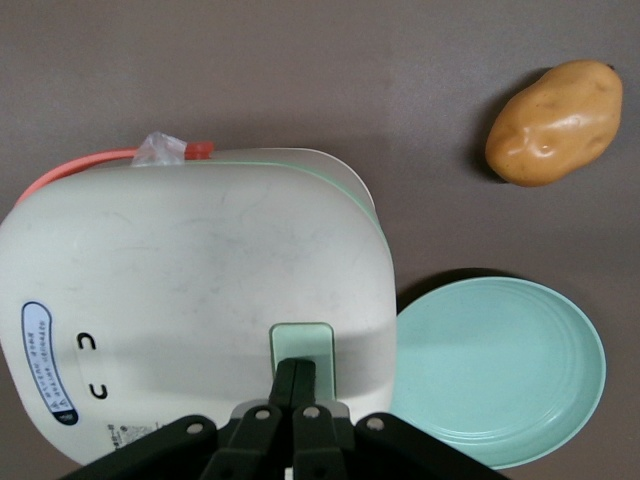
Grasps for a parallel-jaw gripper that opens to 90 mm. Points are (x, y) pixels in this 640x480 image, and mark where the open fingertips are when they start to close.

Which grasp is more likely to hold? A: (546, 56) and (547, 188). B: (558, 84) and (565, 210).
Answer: A

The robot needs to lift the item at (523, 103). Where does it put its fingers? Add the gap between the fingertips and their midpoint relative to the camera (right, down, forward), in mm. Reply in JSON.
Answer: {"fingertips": [[516, 74], [575, 177]], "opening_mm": 86, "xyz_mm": [157, -80, 269]}

